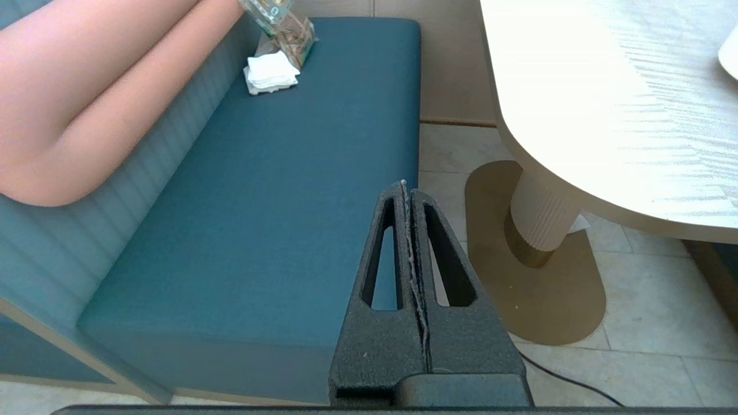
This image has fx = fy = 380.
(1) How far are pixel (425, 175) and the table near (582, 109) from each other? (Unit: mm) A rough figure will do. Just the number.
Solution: 1056
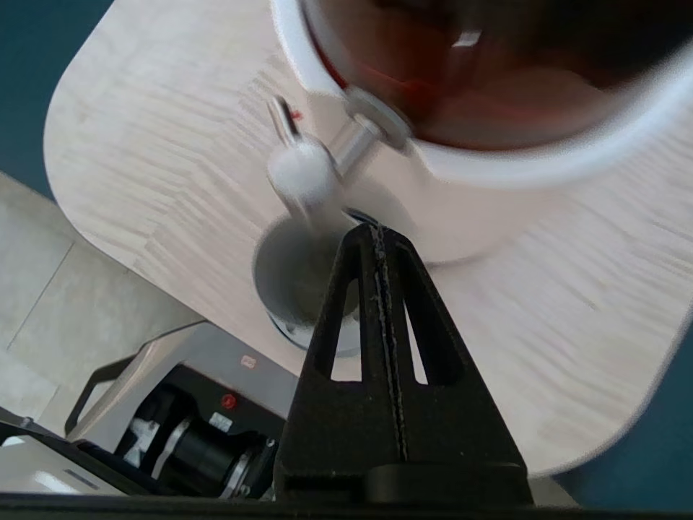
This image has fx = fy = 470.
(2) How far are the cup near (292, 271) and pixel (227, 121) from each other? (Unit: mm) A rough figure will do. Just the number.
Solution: 253
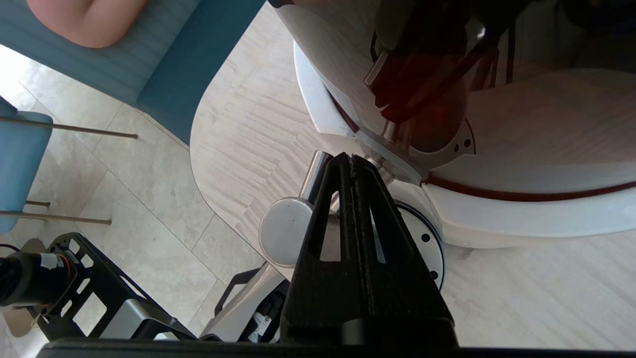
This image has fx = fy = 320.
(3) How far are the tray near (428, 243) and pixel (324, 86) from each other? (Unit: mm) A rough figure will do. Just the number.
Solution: 208
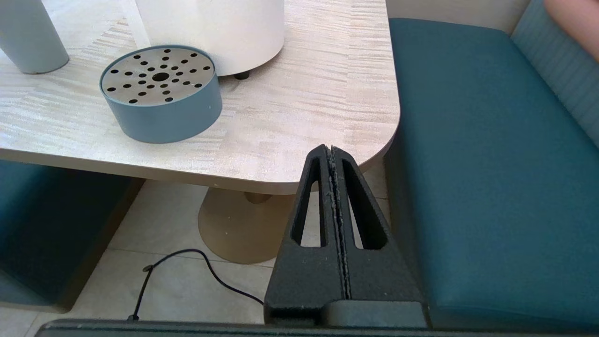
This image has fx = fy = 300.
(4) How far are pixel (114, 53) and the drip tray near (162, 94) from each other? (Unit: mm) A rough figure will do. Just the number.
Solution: 227
